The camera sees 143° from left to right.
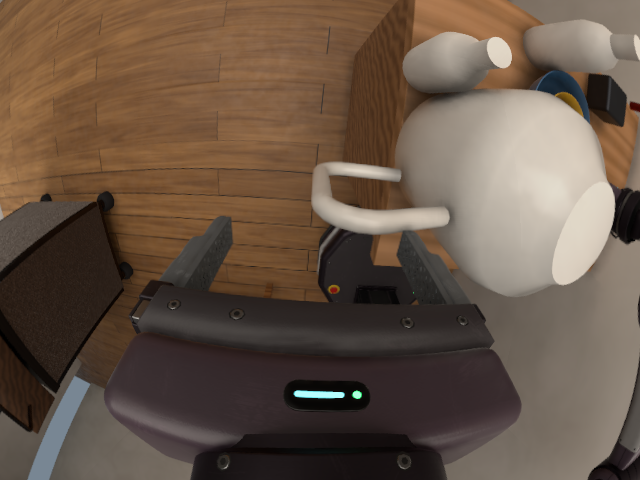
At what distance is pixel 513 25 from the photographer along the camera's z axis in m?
0.217

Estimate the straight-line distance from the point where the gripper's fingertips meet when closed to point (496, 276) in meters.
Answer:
0.151

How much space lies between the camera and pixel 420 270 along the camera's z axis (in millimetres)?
130

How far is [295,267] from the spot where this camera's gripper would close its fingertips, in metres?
1.180

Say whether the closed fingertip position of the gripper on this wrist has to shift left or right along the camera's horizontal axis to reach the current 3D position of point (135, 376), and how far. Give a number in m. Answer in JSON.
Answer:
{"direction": "left", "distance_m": 0.042}

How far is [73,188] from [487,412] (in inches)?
75.35

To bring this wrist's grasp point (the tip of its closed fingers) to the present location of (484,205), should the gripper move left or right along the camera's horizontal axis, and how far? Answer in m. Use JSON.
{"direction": "right", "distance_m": 0.117}

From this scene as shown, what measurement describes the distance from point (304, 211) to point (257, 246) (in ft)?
1.007

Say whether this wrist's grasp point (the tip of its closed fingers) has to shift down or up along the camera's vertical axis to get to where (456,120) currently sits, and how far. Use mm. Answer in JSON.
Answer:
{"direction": "up", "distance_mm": 101}

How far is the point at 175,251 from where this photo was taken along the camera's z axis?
1.274 metres

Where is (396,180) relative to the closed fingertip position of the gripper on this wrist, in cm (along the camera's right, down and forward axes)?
(9.2, -6.8, 12.3)

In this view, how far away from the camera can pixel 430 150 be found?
0.700 feet

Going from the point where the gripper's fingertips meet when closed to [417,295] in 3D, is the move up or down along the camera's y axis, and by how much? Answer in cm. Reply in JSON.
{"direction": "down", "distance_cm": 3.2}

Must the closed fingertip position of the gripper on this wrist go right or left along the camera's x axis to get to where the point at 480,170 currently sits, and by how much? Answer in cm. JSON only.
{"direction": "right", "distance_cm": 11.5}

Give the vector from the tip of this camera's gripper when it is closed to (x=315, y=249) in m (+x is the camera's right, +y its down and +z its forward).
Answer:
(-0.021, 0.050, 1.112)

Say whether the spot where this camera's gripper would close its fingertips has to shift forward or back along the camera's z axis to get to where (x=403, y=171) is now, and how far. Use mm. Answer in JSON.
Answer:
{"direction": "forward", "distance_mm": 129}

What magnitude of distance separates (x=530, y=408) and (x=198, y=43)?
198.3cm

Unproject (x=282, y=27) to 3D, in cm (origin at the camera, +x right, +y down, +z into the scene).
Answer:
(-15.1, -85.5, 77.2)

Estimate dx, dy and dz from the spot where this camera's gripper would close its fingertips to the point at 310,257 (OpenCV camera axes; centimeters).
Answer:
(-4.6, 9.1, 113.4)

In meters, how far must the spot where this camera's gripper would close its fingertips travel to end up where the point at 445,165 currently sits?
0.122
